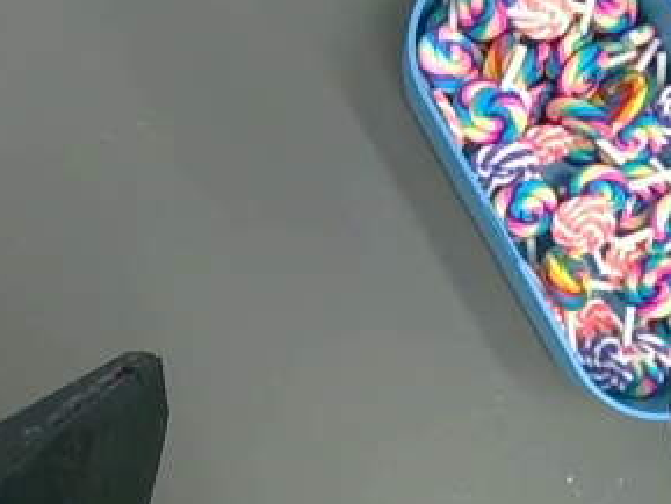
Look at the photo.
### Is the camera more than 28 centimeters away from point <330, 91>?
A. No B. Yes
B. Yes

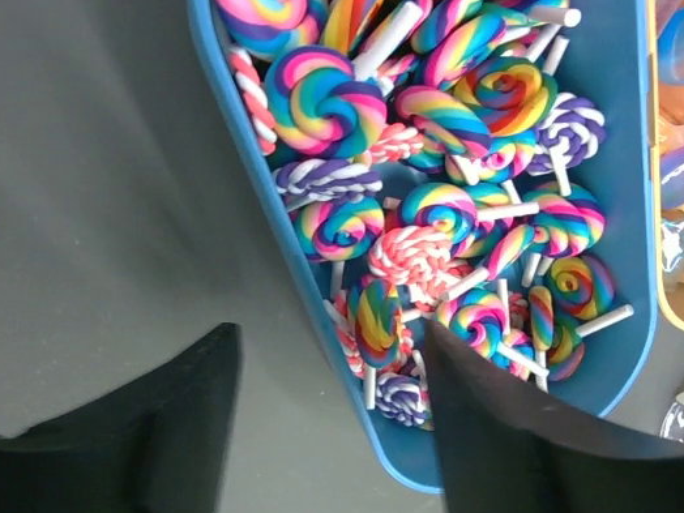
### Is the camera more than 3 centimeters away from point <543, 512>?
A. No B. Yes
B. Yes

